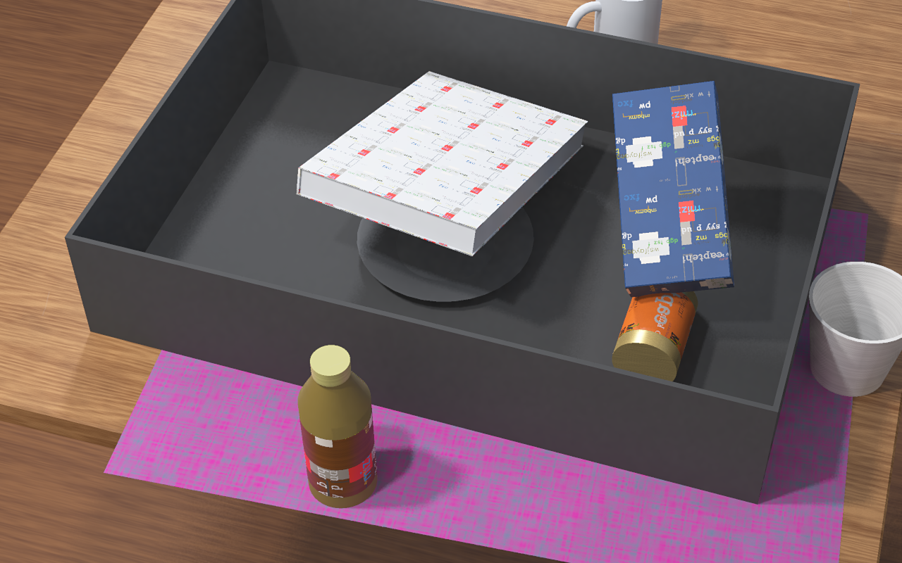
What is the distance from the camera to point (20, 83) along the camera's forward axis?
9.354 ft

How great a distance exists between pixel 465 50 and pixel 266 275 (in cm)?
31.0

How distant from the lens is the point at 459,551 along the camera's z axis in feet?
7.10

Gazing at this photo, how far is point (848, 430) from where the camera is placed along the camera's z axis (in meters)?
1.33

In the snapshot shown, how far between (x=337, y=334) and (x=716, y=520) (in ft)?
1.12

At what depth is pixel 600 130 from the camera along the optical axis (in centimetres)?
158.6

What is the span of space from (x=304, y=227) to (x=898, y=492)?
3.631ft

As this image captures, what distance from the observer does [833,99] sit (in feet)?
4.81

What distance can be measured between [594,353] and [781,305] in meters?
0.18

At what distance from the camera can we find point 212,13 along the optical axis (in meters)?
1.73

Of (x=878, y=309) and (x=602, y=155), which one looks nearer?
(x=878, y=309)

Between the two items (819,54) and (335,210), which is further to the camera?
(819,54)

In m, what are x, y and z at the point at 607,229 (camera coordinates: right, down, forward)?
(0.146, -0.049, 1.491)

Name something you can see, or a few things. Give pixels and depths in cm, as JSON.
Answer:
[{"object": "box", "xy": [672, 190], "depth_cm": 134.9}, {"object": "cup", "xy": [856, 314], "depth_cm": 137.5}]

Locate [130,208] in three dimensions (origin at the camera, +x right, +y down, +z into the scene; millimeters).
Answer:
(-288, -66, 1428)

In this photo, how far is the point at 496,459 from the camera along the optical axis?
1.31 metres

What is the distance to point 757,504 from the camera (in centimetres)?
128.0

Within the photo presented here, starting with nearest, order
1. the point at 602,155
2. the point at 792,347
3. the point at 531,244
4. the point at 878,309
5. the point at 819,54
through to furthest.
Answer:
the point at 792,347 < the point at 878,309 < the point at 531,244 < the point at 602,155 < the point at 819,54
